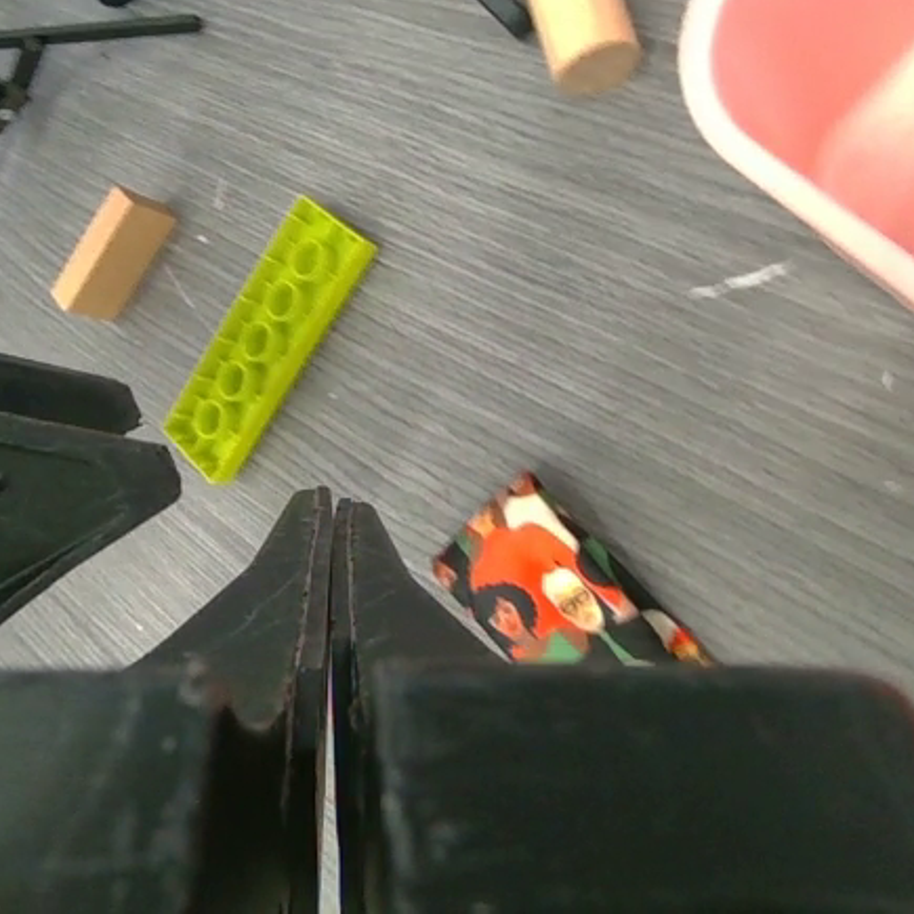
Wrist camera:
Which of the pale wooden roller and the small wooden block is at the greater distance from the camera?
The small wooden block
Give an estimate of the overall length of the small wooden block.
2.0 inches
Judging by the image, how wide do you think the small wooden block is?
1.0 inches
